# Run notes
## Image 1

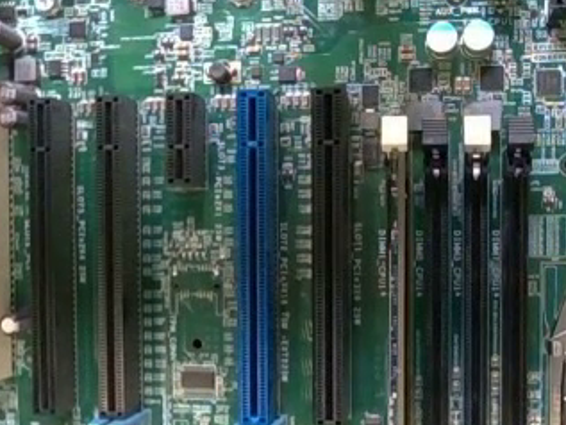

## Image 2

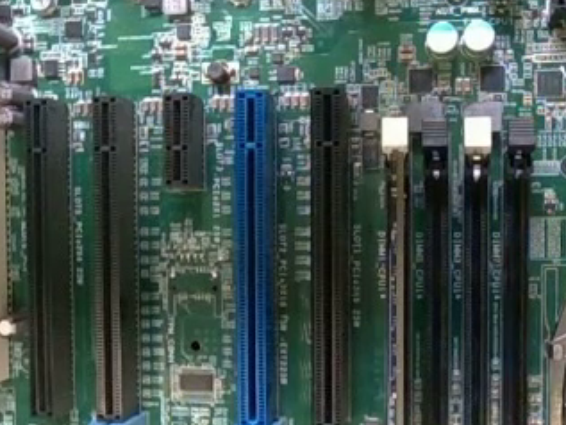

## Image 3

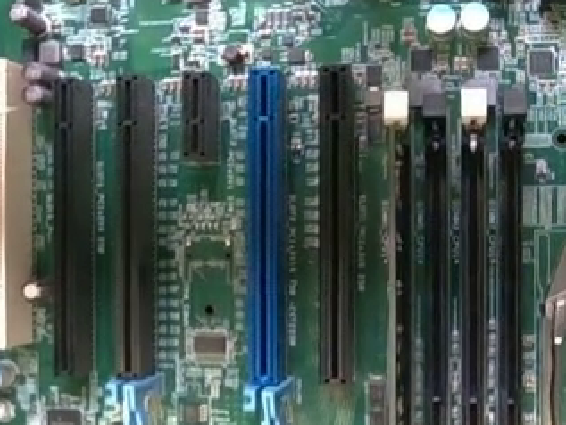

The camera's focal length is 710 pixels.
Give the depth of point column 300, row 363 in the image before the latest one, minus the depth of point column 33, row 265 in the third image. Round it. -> -0.03 meters
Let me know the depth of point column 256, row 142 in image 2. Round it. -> 0.19 meters
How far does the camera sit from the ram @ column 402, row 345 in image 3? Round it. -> 0.20 meters
